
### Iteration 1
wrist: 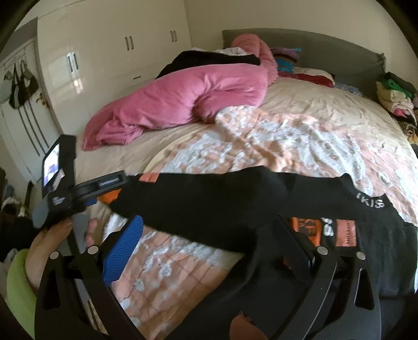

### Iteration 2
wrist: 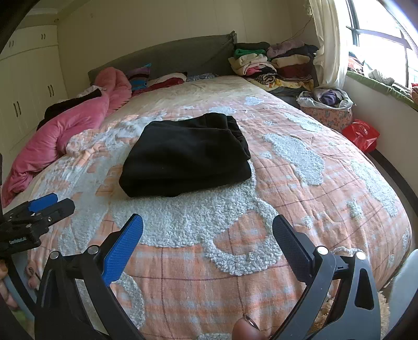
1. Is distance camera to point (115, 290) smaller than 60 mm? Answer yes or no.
No
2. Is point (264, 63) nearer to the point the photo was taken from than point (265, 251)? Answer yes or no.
No
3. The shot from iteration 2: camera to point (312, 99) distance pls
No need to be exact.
The scene depth at point (312, 99) is 1089 mm.
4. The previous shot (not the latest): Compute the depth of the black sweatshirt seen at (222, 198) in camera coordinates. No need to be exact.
The black sweatshirt seen at (222, 198) sits 260 mm from the camera.
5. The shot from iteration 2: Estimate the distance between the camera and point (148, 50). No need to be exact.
The camera sees point (148, 50) at a depth of 1559 mm.
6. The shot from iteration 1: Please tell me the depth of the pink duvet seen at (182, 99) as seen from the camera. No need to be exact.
The image puts the pink duvet seen at (182, 99) at a depth of 496 mm.
